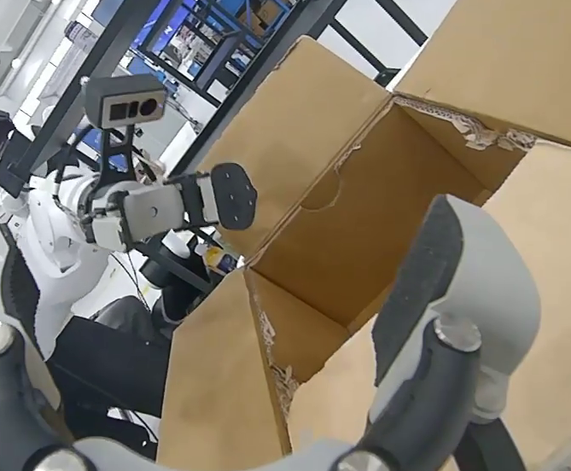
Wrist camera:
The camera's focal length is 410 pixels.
depth separation the surface at 36,431 to the surface at 121,236 (metres):
0.254
the surface at 336,117 or the surface at 6,242 farther away:
surface at 336,117
estimated depth of the surface at 329,167 (metres):
0.422
the surface at 221,188 depth (from camera) (metres):
0.354
the surface at 336,117 / the surface at 6,242 distance (metres):
0.365
the surface at 372,122 depth (metres):
0.408
